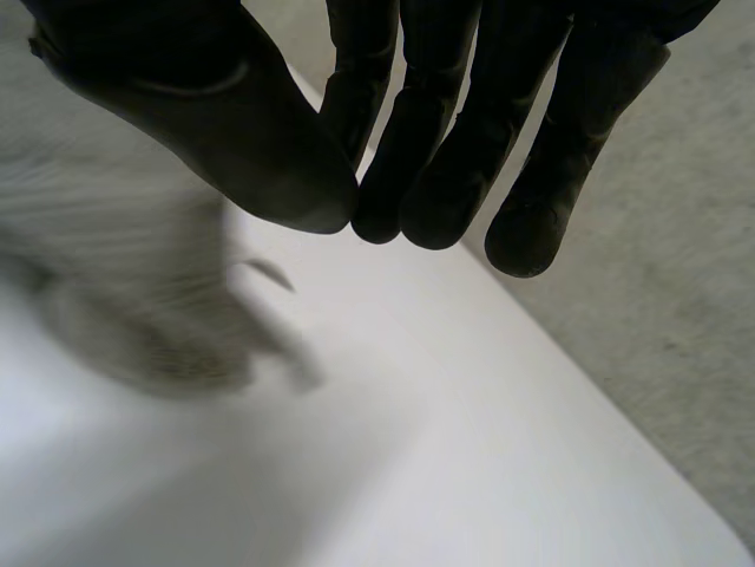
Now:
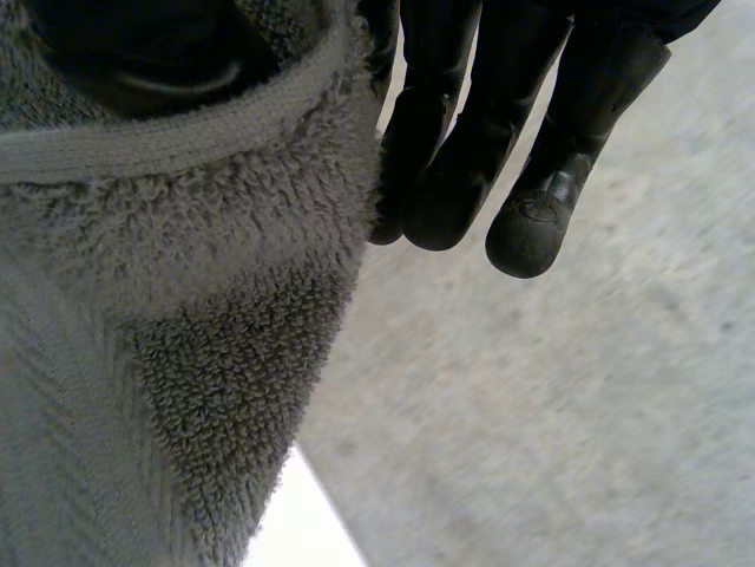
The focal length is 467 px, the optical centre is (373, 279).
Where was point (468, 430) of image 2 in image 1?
[693, 202]
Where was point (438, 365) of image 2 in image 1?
[643, 138]
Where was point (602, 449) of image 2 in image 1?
out of view
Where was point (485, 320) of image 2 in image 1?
[703, 68]
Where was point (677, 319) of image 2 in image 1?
out of view
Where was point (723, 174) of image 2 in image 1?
out of view
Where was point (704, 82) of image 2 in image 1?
out of view
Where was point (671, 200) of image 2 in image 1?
out of view
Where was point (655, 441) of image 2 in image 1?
out of view
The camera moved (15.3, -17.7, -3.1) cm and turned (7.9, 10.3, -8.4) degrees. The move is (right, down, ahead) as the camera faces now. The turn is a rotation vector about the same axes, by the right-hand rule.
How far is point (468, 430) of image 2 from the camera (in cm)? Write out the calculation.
Same point in image 1: (693, 202)
Lens distortion: small
Corrected for the turn = (693, 202) rotated by (-7.9, -10.3, 8.4) degrees = (583, 308)
Shift in y = 308 - 430 = -122 px
Pixels from centre = 308 - 279 = 29 px
Depth = (focal length * move down - pixels from centre * move ahead) / shift = (467 * (-17.7) - 29 * (-3.1)) / (-122) = (-8265.9 - (-89.9)) / (-122) = -8176 / (-122) = 67.0 cm
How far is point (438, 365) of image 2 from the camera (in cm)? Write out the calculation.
Same point in image 1: (643, 138)
Lens distortion: small
Corrected for the turn = (643, 138) rotated by (-7.9, -10.3, 8.4) degrees = (547, 245)
Shift in y = 245 - 365 = -120 px
Pixels from centre = 245 - 279 = -34 px
Depth = (focal length * move down - pixels from centre * move ahead) / shift = (467 * (-17.7) - (-34) * (-3.1)) / (-120) = (-8265.9 - 105.4) / (-120) = -8371.3 / (-120) = 69.8 cm
